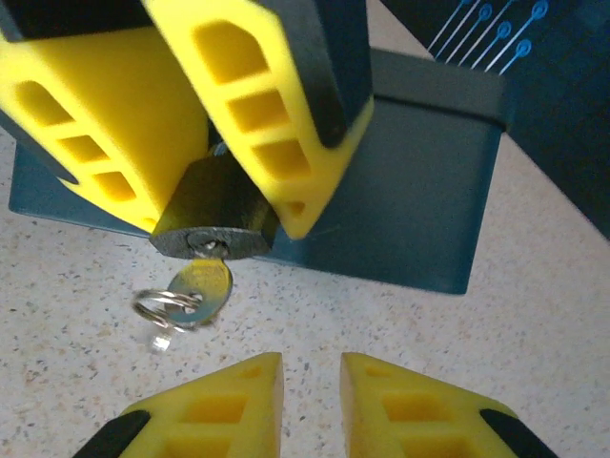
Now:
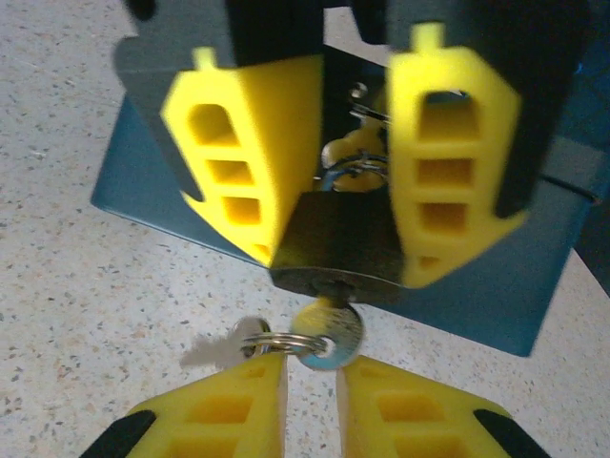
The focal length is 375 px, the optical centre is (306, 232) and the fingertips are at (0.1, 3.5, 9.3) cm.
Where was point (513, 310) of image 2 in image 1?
[445, 252]
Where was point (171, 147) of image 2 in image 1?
[21, 132]
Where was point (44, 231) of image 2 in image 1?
[1, 247]
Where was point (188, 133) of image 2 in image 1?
[26, 115]
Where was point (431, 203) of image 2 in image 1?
[264, 145]
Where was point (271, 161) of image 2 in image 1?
[114, 131]
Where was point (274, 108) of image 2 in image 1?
[105, 80]
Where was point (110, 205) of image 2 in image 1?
[28, 208]
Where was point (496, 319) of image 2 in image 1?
[434, 264]
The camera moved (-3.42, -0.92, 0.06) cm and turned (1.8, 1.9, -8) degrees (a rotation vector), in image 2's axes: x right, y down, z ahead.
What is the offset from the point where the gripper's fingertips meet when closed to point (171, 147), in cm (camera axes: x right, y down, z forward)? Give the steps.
Same point in image 1: (21, 132)
Lens distortion: small
With the camera's turn undone = (21, 132) rotated by (-1.8, -1.9, 8) degrees = (20, 102)
Parallax in x = 20 − 171 = -151 px
Pixels from centre = 20 − 306 = -286 px
Depth = (focal length × move right − pixels from centre × move ahead) / parallax = (375 × (-3.42) − (-286) × 0.06) / (-151) = (-1282.5 − (-17.16)) / (-151) = -1265.34 / (-151) = 8.4 cm
Right of the camera = (x − centre x) × depth / focal length = (171 − 306) × 8.4 / 375 = -3.0 cm
Down from the camera = (y − centre y) × depth / focal length = (147 − 232) × 8.4 / 375 = -1.9 cm
Offset = (right, down, depth) − fingertips = (-3.0, -1.9, 8.4) − (0.1, 3.5, 9.3) = (-3.1, -5.4, -0.9) cm
Would the fingertips close on that exact spot? no
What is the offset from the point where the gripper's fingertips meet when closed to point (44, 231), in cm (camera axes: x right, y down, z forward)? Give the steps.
Same point in image 1: (1, 247)
Lens distortion: small
With the camera's turn undone = (1, 247) rotated by (-1.8, -1.9, 8) degrees = (-20, 215)
Parallax in x = -20 − 44 = -64 px
Pixels from centre = -20 − 306 = -326 px
Depth = (focal length × move right − pixels from centre × move ahead) / parallax = (375 × (-3.42) − (-326) × 0.06) / (-64) = (-1282.5 − (-19.56)) / (-64) = -1262.94 / (-64) = 19.7 cm
Right of the camera ≈ -14.0 cm
Down from the camera ≈ -0.1 cm
Offset = (right, down, depth) − fingertips = (-14.0, -0.1, 19.7) − (0.1, 3.5, 9.3) = (-14.1, -3.6, 10.4) cm
Would the fingertips close on that exact spot? no
